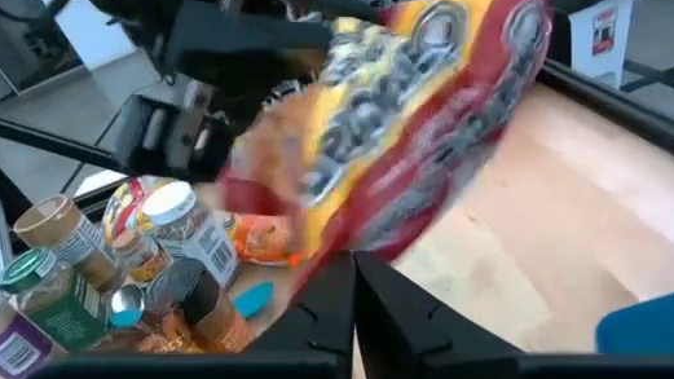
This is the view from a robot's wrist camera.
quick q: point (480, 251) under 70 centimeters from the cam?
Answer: Yes
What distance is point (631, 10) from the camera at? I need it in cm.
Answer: About 165.2 centimeters from the camera.
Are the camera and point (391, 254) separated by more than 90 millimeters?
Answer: Yes
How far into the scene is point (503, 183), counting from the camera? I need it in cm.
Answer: Around 39.9 centimeters.
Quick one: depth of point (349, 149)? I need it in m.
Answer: 0.119 meters, roughly.
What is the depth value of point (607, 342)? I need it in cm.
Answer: Estimated at 20.1 centimeters.
